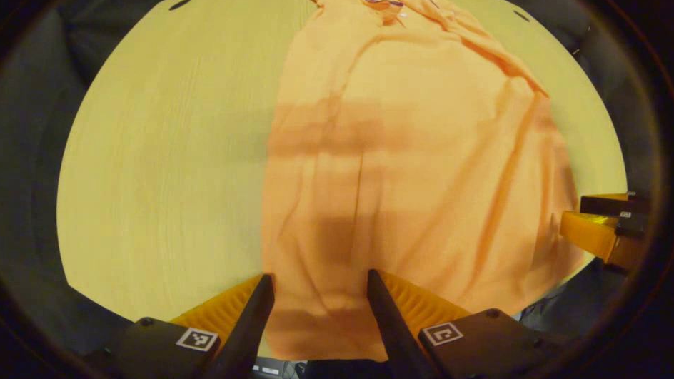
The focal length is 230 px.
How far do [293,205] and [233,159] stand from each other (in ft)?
0.18

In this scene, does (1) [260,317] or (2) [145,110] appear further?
(2) [145,110]

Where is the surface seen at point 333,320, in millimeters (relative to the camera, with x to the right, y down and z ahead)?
(0, 102, 132)

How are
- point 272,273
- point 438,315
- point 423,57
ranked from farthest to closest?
1. point 423,57
2. point 272,273
3. point 438,315

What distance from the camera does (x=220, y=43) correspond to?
16.3cm

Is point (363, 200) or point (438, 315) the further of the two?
point (363, 200)

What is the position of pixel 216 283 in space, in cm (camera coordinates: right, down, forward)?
(-8.0, 7.5, 12.9)

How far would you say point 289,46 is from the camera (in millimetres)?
165

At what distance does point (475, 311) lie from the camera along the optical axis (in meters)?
0.13

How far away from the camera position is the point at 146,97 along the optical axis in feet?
0.48

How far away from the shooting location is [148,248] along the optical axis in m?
0.13

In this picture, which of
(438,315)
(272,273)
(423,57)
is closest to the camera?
(438,315)

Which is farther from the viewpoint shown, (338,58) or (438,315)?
(338,58)

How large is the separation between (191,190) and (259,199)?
0.174ft

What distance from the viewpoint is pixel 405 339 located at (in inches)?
2.76

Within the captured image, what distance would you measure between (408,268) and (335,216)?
0.06 meters

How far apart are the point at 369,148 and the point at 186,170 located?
0.435 feet

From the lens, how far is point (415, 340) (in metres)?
0.07

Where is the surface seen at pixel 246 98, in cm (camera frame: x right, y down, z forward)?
(-6.9, -8.0, 15.4)

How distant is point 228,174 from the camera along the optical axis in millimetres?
143

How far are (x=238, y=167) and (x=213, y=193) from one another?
2.7 cm

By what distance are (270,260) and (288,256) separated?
12mm

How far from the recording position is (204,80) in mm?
155
